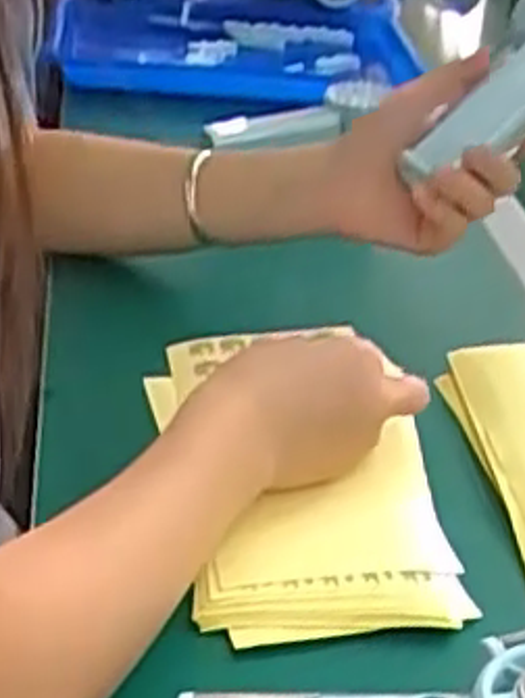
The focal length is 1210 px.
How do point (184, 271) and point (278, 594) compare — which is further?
point (184, 271)

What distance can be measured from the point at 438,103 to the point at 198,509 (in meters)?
0.30

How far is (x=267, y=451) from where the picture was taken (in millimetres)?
521

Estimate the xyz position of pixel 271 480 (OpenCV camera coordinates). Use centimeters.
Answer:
(0.4, 5.8, 53.4)

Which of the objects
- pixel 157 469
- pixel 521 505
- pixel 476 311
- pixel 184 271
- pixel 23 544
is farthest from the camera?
pixel 476 311

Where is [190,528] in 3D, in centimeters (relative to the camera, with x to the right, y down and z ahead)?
(-2.8, 7.0, 47.0)

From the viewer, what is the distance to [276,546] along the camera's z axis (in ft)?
1.77

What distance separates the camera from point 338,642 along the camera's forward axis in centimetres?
46.9

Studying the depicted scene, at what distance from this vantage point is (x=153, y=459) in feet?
1.57

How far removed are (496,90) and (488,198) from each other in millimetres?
59

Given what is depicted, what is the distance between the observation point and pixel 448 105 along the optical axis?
666 millimetres

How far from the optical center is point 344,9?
1271mm

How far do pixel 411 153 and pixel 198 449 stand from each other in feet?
0.89

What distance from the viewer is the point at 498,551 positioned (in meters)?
0.55

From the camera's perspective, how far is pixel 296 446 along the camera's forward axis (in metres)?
0.54

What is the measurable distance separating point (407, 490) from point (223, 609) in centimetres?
12.5

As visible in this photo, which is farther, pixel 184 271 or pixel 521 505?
pixel 184 271

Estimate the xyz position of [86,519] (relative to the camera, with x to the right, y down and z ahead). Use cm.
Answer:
(-6.3, 6.2, 43.9)

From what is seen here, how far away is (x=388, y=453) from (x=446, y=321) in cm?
31.2

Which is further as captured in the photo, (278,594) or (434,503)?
(434,503)

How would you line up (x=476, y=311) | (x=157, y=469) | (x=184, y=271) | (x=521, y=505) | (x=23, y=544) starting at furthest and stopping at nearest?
(x=476, y=311)
(x=184, y=271)
(x=521, y=505)
(x=157, y=469)
(x=23, y=544)

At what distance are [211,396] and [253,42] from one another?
28.71 inches

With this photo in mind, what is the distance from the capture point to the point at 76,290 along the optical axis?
0.74 m
